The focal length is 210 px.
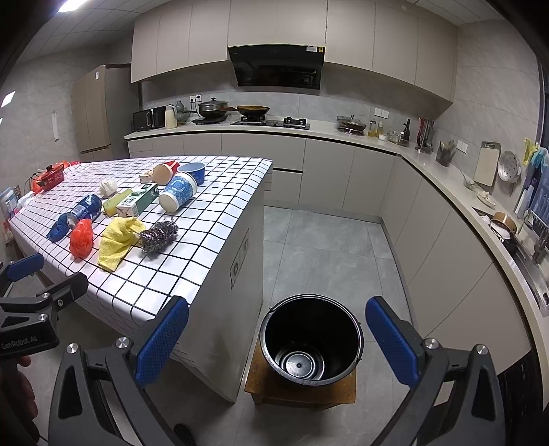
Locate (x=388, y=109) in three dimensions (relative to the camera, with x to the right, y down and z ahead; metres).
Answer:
(1.193, -1.343, 1.706)

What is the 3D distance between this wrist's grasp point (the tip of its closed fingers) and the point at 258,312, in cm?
109.9

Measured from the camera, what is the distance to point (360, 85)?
63.92 inches

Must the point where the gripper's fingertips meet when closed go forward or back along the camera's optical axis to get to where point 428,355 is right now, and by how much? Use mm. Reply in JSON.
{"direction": "back", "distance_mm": 74}

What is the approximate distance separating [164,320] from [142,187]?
20.51 inches

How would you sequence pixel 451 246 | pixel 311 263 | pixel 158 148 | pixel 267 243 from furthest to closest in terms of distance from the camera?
1. pixel 158 148
2. pixel 267 243
3. pixel 311 263
4. pixel 451 246

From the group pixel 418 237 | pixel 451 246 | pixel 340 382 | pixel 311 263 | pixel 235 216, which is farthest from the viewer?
pixel 311 263

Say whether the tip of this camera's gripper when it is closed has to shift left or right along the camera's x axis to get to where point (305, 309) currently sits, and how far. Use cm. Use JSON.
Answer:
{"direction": "right", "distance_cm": 7.6}

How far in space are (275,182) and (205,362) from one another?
1739 mm

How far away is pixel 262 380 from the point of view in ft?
1.755

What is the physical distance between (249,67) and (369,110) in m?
1.304

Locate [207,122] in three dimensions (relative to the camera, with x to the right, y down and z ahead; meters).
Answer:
(-0.700, -1.144, 1.823)

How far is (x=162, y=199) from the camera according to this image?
0.414m

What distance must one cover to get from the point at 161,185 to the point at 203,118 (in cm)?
186.0

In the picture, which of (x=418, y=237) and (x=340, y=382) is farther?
(x=418, y=237)

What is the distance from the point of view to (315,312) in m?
0.537

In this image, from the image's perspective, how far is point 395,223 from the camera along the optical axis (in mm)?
1597

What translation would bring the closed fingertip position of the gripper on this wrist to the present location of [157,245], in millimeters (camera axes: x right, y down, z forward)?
(-206, -21, 193)

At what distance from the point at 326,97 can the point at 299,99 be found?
285 mm

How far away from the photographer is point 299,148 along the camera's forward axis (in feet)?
5.520

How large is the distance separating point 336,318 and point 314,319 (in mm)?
67

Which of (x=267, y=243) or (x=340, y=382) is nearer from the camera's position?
(x=340, y=382)

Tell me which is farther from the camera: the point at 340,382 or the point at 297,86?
the point at 297,86

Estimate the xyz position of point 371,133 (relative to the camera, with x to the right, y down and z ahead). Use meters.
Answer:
(0.967, -1.048, 1.800)

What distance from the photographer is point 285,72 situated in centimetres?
162.3

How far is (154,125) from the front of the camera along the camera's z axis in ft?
6.061

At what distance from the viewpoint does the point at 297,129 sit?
1.607m
